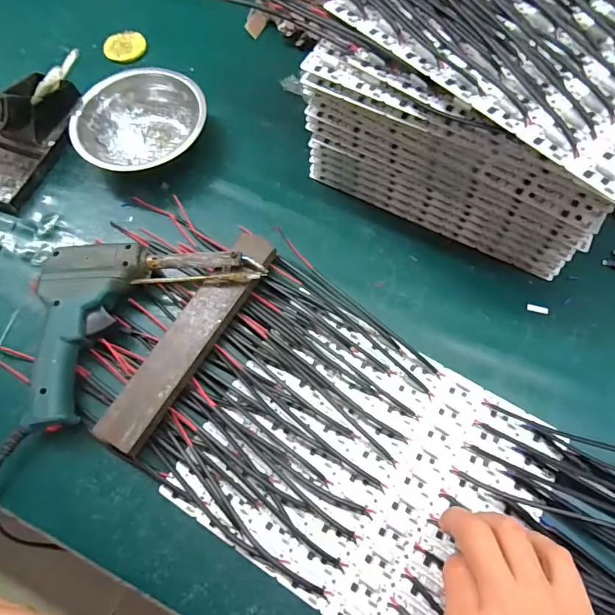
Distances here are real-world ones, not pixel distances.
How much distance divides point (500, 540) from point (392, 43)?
32.5cm

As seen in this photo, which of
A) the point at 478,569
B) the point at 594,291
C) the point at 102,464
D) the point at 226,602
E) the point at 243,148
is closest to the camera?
the point at 478,569

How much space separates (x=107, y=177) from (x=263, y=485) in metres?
0.331

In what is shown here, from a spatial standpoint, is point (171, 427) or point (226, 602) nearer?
point (226, 602)

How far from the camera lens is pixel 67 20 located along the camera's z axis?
524 mm

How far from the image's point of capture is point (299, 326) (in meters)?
0.371

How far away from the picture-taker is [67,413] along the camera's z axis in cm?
32.7

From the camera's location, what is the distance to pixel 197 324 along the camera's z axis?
0.353m

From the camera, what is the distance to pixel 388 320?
37.4 centimetres

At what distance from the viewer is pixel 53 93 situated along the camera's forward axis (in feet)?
1.407

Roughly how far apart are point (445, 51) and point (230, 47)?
12.00 inches

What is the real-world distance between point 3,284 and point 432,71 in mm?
393

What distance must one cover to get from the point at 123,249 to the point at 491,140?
0.295 m

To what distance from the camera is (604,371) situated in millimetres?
354

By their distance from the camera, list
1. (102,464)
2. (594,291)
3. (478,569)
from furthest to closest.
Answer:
(594,291) → (102,464) → (478,569)

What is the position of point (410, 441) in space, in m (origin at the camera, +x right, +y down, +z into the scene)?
(0.079, 0.103, 0.334)

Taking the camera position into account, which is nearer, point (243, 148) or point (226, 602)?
point (226, 602)

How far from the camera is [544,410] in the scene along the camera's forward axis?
0.342 metres

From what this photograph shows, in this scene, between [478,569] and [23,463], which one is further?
[23,463]

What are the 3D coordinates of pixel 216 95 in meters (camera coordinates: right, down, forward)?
(-0.099, -0.230, 0.473)

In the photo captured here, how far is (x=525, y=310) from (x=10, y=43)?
631 mm

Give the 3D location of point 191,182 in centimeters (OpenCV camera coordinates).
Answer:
(-11.4, -12.3, 43.0)

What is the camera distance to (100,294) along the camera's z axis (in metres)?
0.356
